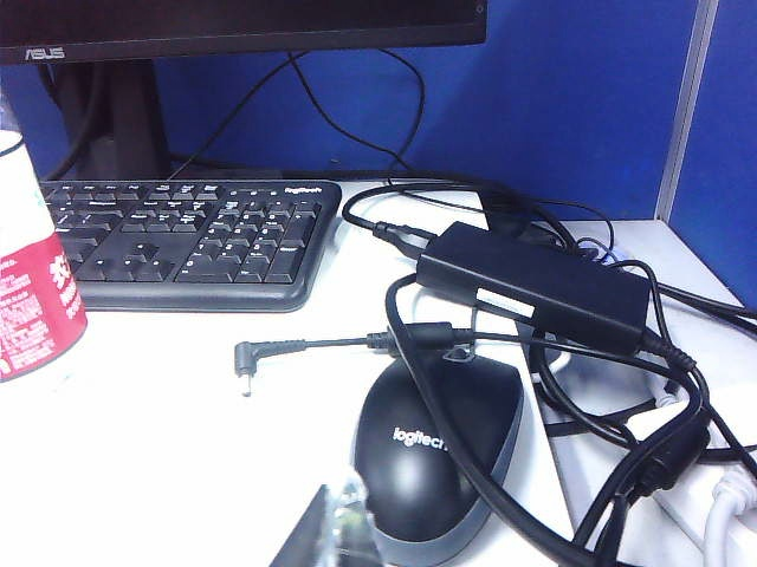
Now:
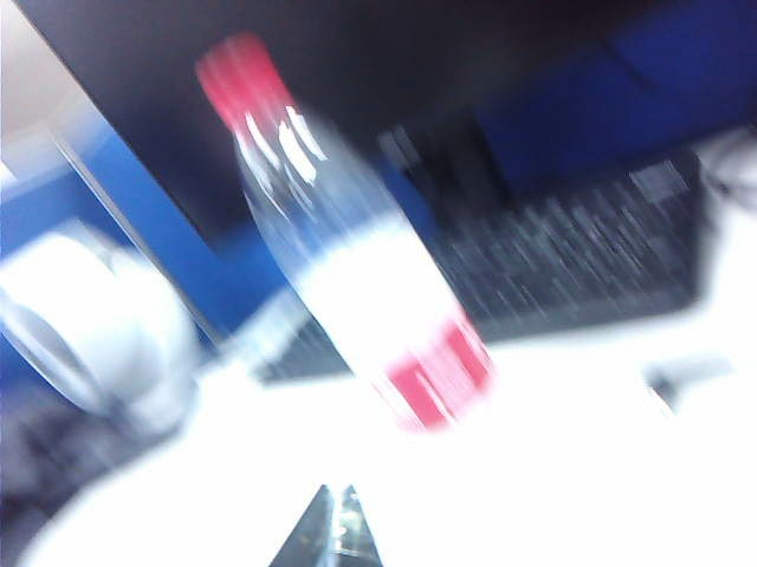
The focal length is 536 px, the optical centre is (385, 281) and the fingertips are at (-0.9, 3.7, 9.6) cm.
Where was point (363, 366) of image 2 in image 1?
out of view
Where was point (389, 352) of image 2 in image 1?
out of view
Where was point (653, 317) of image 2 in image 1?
[266, 314]
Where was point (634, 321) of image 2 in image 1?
[248, 314]
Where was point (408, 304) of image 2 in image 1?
out of view
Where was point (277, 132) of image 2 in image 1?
out of view
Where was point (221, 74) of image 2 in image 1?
out of view
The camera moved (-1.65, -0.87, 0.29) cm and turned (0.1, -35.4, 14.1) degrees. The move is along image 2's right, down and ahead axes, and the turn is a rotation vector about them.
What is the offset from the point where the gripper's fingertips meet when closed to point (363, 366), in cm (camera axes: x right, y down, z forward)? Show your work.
Same point in image 1: out of view, so can't triangulate
Depth ~ 19.0 cm
Right of the camera = (x - centre x) * depth / focal length = (363 - 385) * 19.0 / 536 = -0.8 cm
Down from the camera = (y - centre y) * depth / focal length = (366 - 281) * 19.0 / 536 = 3.0 cm
From the fingertips = (right, down, depth) - fingertips = (-0.8, 3.0, 19.0) - (-0.9, 3.7, 9.6) = (0.1, -0.7, 9.4) cm
Is that point where the fingertips would close? no
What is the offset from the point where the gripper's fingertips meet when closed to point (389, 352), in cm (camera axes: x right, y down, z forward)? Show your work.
Same point in image 1: out of view, so can't triangulate
Depth ~ 18.4 cm
Right of the camera = (x - centre x) * depth / focal length = (389 - 385) * 18.4 / 536 = 0.1 cm
Down from the camera = (y - centre y) * depth / focal length = (352 - 281) * 18.4 / 536 = 2.4 cm
From the fingertips = (right, down, depth) - fingertips = (0.1, 2.4, 18.4) - (-0.9, 3.7, 9.6) = (1.0, -1.3, 8.8) cm
Is that point where the fingertips would close? no
